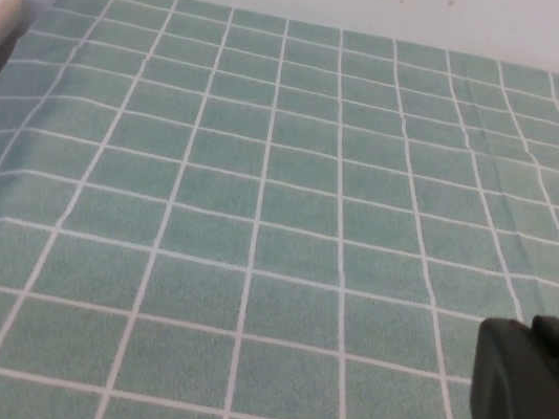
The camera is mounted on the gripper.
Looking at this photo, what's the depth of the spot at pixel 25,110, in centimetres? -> I'd estimate 42 centimetres.
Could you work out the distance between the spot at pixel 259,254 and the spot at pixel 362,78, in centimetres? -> Around 24 centimetres.
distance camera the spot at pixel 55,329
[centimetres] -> Its depth is about 30 centimetres.
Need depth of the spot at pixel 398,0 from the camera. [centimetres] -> Estimated at 59 centimetres.
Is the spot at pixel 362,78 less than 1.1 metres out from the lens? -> yes
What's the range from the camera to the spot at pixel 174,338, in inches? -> Approximately 12 inches.
